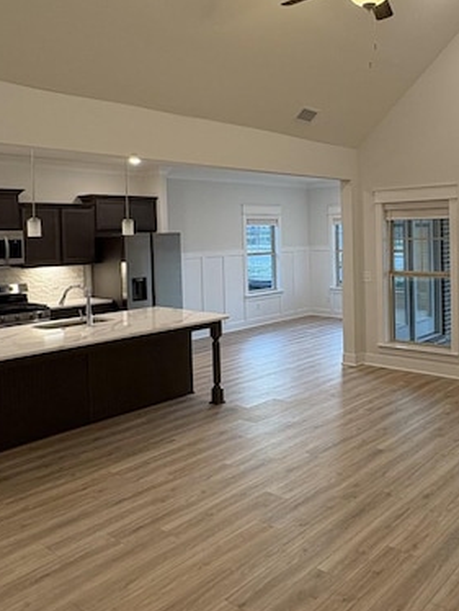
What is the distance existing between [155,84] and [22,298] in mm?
3729

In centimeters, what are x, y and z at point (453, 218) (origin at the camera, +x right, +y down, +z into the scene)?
(265, -105, 639)

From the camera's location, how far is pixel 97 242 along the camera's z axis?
8115mm

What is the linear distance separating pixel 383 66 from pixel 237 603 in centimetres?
520

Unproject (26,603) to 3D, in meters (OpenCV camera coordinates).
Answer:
(-0.94, 1.39, 3.02)

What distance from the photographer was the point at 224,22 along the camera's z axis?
4250 millimetres

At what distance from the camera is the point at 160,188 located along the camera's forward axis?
8.50 m

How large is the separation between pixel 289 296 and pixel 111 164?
4.78 meters

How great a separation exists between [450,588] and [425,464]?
1.50m

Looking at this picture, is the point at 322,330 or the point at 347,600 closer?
the point at 347,600

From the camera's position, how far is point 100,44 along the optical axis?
4.09 m

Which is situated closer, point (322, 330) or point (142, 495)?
point (142, 495)

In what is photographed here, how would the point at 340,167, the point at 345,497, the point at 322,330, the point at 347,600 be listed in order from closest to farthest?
1. the point at 347,600
2. the point at 345,497
3. the point at 340,167
4. the point at 322,330

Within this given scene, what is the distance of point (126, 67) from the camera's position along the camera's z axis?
14.4ft

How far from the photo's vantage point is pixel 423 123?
646 cm

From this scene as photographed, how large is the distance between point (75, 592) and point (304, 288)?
9101mm

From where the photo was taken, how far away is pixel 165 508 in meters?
3.88

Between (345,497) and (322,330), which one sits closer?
(345,497)

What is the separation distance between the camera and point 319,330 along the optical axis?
993 centimetres

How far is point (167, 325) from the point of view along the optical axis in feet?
18.4

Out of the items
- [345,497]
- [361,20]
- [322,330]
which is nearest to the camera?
[345,497]

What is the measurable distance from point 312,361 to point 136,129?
13.4ft

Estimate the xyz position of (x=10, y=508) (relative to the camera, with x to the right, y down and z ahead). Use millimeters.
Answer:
(-1376, 1274, 4043)
